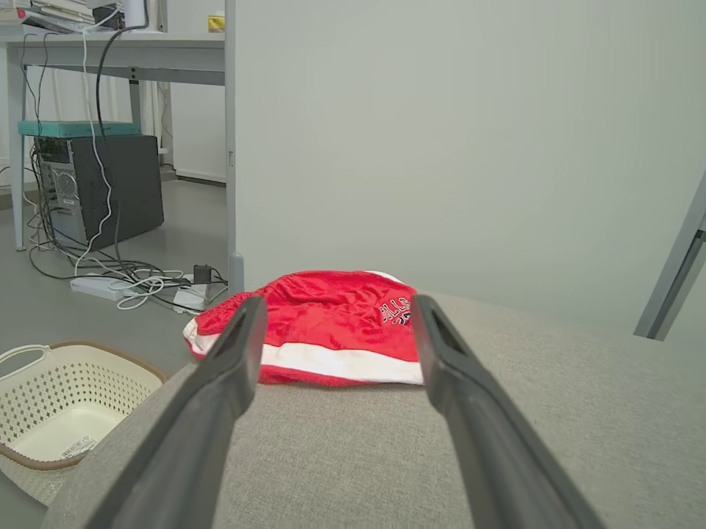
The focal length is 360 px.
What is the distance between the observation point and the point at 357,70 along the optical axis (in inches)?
29.83

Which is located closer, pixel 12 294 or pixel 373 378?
pixel 373 378

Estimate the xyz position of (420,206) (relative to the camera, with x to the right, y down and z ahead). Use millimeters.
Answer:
(148, -126, 803)

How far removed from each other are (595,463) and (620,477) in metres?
0.017

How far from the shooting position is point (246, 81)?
2.728 ft

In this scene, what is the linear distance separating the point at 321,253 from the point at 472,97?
473 mm

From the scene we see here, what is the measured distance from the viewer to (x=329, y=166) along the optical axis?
836mm

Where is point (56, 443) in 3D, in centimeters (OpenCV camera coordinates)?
(-56.3, 33.9, 63.6)

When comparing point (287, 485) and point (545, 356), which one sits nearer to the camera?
point (287, 485)

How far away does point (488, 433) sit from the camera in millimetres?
63

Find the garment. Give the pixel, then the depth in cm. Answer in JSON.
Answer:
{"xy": [323, 334], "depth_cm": 36.6}

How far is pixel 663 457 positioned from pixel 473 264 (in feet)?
1.832

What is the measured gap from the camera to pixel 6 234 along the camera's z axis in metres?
1.616

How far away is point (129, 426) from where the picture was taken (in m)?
0.267

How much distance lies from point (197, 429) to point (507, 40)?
0.812 meters

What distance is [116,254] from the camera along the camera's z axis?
154.0 cm

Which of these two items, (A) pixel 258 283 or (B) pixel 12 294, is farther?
(B) pixel 12 294

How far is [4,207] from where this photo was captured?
1949mm
